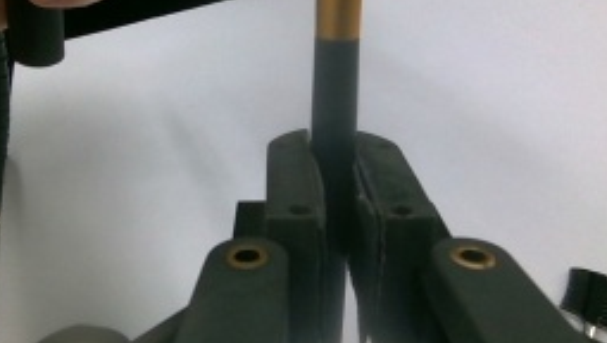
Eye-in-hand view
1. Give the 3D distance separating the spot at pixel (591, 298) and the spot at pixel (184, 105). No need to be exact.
~27 centimeters
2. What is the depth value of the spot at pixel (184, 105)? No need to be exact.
~37 centimeters
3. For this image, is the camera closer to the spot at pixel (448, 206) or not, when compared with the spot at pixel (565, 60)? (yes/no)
yes
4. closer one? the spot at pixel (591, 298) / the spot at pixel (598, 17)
the spot at pixel (591, 298)
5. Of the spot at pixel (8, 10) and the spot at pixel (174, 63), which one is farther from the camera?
the spot at pixel (174, 63)
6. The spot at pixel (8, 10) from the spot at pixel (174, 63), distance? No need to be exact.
~19 centimeters
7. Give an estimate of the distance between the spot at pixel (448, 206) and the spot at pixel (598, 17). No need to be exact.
~24 centimeters
